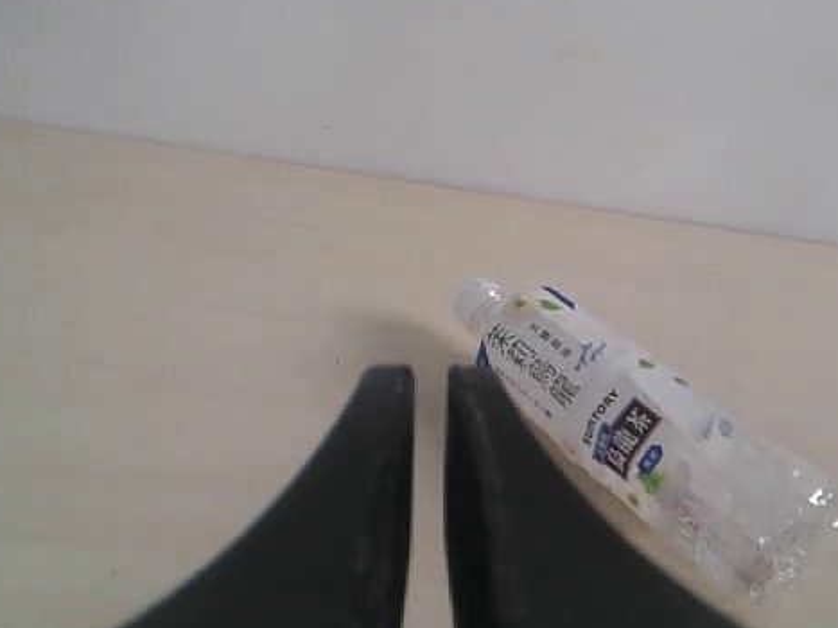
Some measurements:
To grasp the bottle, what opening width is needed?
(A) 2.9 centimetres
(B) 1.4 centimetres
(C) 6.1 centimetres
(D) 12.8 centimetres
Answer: C
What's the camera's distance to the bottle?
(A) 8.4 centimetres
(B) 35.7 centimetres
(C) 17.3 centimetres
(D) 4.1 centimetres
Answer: B
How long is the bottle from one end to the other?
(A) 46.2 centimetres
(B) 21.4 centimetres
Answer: B
